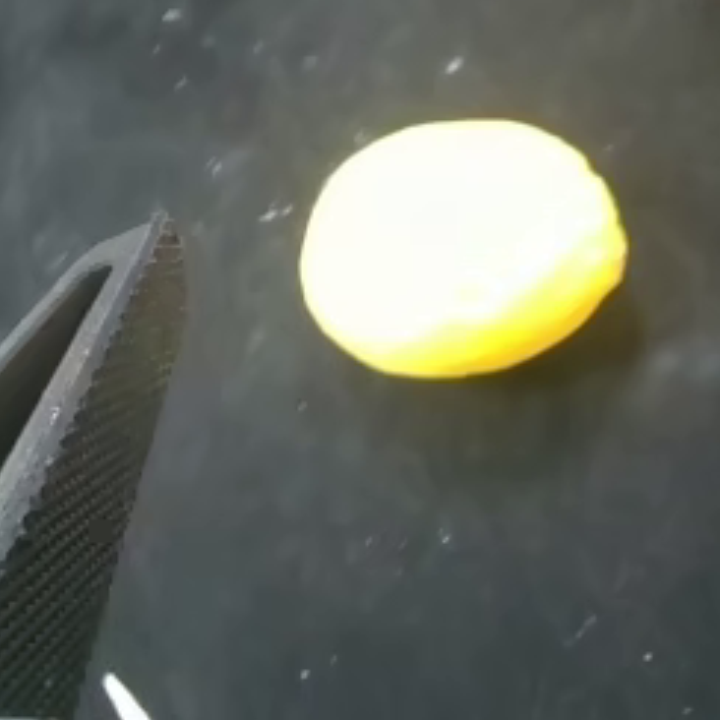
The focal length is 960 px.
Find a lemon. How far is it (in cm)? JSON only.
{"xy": [464, 246], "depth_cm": 23.0}
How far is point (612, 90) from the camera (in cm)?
28.7
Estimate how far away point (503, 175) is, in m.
0.24
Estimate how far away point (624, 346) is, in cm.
25.8
